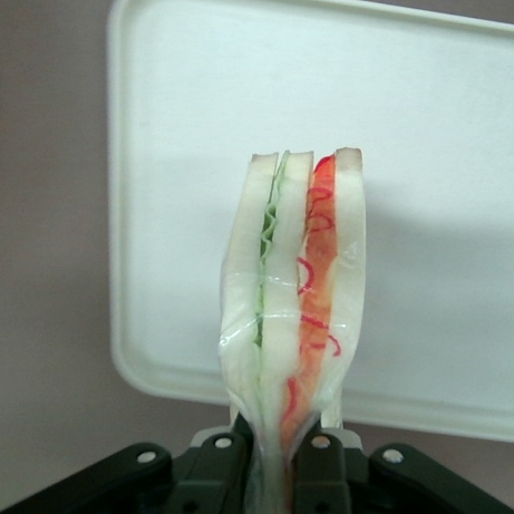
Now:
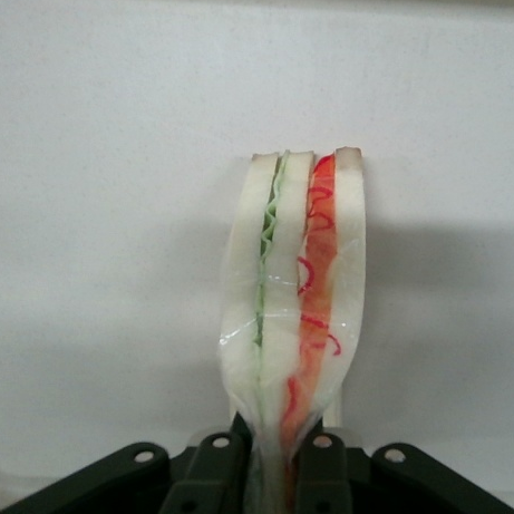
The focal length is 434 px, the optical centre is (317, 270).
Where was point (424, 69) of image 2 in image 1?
[513, 89]
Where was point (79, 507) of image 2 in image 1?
on the gripper
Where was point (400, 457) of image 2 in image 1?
on the gripper
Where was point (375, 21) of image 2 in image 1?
[483, 51]
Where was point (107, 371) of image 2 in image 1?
hidden
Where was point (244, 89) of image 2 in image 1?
[380, 91]
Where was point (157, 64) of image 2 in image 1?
[320, 66]
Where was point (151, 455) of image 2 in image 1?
on the gripper
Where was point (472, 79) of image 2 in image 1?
out of view
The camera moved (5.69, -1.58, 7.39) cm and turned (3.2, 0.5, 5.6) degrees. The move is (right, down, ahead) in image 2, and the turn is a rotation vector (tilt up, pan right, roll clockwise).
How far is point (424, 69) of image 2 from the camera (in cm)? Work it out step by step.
In image 1: (513, 89)
Lens distortion: small
Corrected for the turn = (513, 89) rotated by (-3.2, -0.5, -5.6) degrees = (487, 100)
Shift in x = 487 − 424 = 63 px
Pixels from centre = 487 − 317 = 170 px
Depth = (focal length × move right − pixels from centre × move ahead) ÷ shift = (434 × 5.69 − 170 × 7.39) ÷ 63 = (2469.46 − 1256.3) ÷ 63 = 1213.16 ÷ 63 = 19.3 cm
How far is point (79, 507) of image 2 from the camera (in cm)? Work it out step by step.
In image 1: it moves with the camera, so can't triangulate
Depth ≈ 9.2 cm
